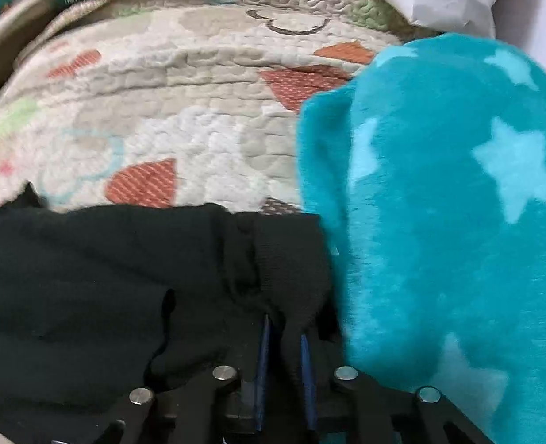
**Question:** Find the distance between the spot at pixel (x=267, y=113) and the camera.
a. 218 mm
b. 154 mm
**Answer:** a

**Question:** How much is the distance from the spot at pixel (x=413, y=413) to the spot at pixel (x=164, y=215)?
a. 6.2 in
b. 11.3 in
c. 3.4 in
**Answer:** a

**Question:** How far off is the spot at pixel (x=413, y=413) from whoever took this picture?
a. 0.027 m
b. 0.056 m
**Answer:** b

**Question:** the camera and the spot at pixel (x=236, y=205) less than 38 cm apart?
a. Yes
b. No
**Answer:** a

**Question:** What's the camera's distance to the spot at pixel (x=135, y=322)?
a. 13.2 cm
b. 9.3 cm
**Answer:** a

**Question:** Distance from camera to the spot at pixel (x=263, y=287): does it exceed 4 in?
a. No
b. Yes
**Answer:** b

